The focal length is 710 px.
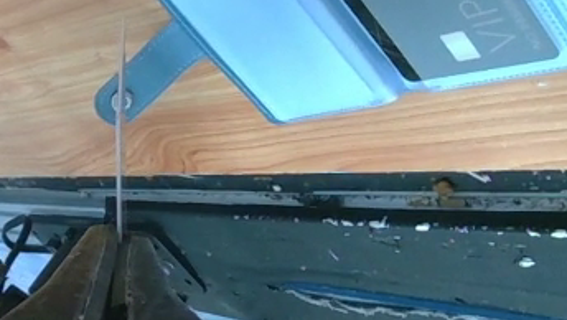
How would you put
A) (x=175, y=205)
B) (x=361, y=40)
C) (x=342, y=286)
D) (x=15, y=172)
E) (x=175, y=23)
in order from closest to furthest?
1. (x=361, y=40)
2. (x=175, y=23)
3. (x=342, y=286)
4. (x=175, y=205)
5. (x=15, y=172)

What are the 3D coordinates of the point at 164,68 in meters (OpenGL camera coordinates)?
(-0.052, 0.039, -0.299)

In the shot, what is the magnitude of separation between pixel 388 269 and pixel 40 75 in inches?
8.63

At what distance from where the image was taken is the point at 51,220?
1.923 ft

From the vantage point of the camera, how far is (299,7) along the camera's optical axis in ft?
0.796

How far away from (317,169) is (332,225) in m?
0.044

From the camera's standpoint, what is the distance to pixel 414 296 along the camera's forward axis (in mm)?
383

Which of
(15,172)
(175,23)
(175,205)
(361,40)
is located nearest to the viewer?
(361,40)

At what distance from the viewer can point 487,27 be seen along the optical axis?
21.1 cm

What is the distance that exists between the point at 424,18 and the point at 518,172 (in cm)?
9.1

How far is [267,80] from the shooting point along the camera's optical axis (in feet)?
0.927

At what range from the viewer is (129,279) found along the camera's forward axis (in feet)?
0.328

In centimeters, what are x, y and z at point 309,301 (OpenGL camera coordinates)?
(1.3, -8.4, -43.4)

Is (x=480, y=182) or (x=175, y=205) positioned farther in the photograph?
(x=175, y=205)

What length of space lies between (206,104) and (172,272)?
206 mm

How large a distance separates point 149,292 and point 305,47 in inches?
6.84

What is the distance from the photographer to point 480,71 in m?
0.226

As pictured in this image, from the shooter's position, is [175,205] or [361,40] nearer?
[361,40]

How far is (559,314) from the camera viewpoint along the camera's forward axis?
0.334 m

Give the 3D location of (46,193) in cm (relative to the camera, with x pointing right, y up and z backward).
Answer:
(-19.0, -2.7, -54.6)

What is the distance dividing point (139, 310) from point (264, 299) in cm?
39.2

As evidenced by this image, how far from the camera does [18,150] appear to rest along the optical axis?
19.78 inches
